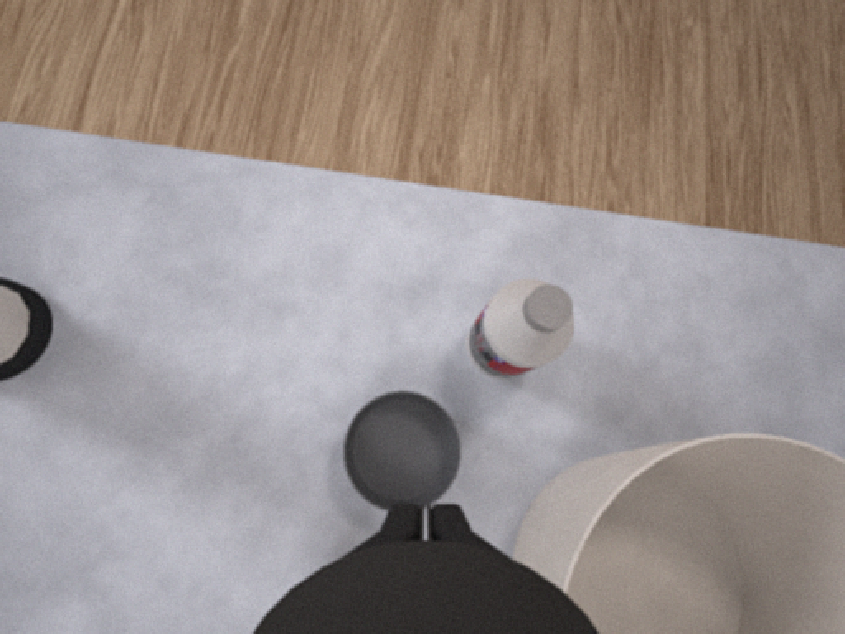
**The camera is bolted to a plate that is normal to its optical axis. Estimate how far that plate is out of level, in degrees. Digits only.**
14

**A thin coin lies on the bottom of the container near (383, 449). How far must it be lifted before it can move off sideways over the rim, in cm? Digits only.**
3.7

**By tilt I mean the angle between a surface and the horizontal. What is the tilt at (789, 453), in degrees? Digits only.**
84

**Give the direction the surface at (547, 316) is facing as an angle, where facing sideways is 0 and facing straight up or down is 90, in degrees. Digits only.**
89

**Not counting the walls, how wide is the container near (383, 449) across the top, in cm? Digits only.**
9.1

